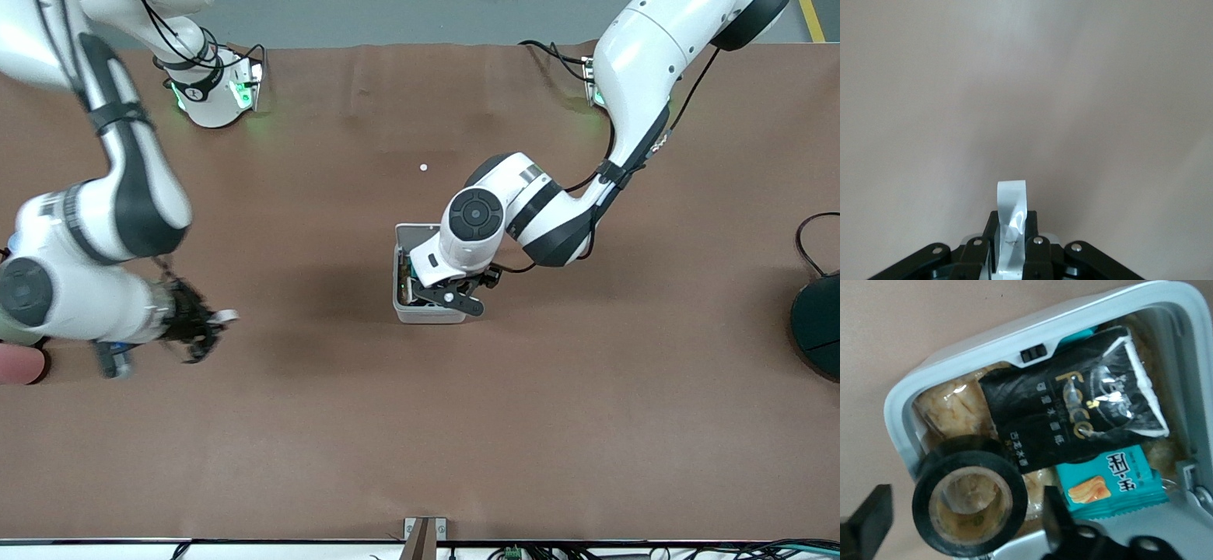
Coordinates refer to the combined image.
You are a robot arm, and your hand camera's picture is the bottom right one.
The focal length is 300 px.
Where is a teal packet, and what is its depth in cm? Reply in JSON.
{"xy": [1111, 486], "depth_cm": 16.4}
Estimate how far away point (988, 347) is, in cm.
12.4
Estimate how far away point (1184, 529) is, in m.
0.164
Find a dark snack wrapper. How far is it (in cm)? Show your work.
Location: (1076, 407)
Edges: (998, 433), (1148, 378)
Span in the image = √((1148 - 998)² + (433 - 378)²) = 160 px
Actual span ≈ 7.2 cm
Distance = focal length · actual span / span in the image = 300 · 7.2 / 160 = 13.5 cm
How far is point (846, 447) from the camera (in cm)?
26.3
